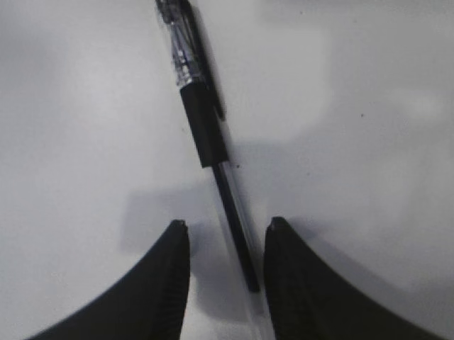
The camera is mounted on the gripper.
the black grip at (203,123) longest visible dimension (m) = 0.030
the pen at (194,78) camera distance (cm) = 12.5
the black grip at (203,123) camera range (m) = 0.122
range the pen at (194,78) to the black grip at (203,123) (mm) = 17
